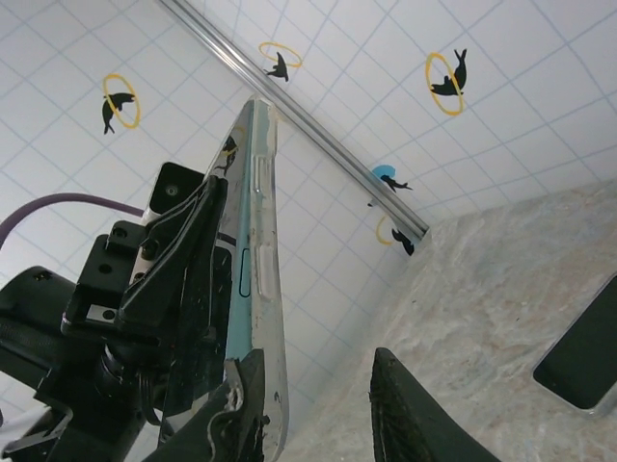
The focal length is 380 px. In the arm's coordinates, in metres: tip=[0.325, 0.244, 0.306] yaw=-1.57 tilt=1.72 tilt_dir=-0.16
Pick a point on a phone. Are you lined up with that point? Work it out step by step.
Phone: pixel (576, 370)
Going straight down, the gripper lands: below the picture
Gap right in the picture: about 0.048 m
Gap up in the picture: about 0.225 m
Picture right, in the arm's axes = (cos(yaw), sin(yaw)) = (cos(-1.57), sin(-1.57)) = (0.001, -1.000)
Picture up, in the arm's axes = (-sin(yaw), cos(yaw)) = (1.000, 0.001)
Move = gap right * picture right + gap up * picture up = 0.048 * (0.001, -1.000) + 0.225 * (1.000, 0.001) = (0.225, -0.048) m
New position = tip + move = (0.325, 0.244) + (0.225, -0.048) = (0.550, 0.196) m
Distance to move = sqrt(0.225^2 + (-0.048)^2) = 0.230 m
Lined up (within 0.02 m)? 0.230 >= 0.02, so no
